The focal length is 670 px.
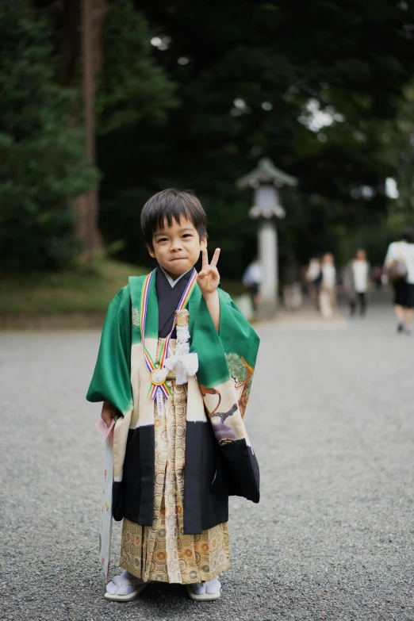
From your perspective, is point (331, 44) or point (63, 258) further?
point (331, 44)

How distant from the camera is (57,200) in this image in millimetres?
12453

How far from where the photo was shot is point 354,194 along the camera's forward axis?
2555 cm

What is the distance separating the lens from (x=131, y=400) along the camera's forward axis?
8.20 feet

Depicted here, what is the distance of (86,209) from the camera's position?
14859mm

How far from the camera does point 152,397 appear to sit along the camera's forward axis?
8.20 feet

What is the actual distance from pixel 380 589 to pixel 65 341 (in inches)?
375

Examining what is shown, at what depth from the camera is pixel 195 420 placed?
2.47 metres

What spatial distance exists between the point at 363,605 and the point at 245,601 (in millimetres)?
442

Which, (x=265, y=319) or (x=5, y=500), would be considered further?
(x=265, y=319)

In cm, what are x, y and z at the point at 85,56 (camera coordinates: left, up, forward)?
(246, 513, 1345)

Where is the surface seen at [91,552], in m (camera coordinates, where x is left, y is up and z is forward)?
(0.52, -1.10, 3.02)

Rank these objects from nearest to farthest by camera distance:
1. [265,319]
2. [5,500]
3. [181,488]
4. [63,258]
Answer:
1. [181,488]
2. [5,500]
3. [63,258]
4. [265,319]

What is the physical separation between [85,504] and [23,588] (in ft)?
3.40

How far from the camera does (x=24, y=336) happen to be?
12.3 metres

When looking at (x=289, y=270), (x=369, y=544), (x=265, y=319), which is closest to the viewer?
(x=369, y=544)

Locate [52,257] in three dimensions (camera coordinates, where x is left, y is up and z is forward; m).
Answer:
(3.17, 1.09, 13.67)

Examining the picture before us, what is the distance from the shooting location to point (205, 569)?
8.17 ft

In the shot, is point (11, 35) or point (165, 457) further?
point (11, 35)

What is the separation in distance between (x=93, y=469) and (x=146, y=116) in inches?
542

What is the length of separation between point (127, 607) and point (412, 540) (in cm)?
140

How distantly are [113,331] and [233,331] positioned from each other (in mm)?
457

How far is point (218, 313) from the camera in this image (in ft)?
8.26
